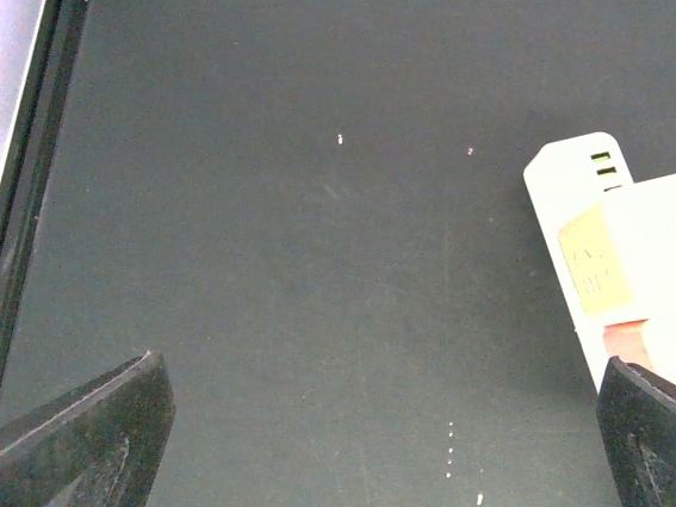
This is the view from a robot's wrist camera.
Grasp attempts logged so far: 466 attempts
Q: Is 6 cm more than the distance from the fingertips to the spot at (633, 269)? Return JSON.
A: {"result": false}
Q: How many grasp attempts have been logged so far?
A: 466 grasp attempts have been logged so far.
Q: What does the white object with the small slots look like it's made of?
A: Plastic, by the look of it
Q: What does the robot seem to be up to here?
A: Unclear, perhaps approaching the white object
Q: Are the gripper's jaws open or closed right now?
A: Open
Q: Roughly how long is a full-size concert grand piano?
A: About 2.7 metres
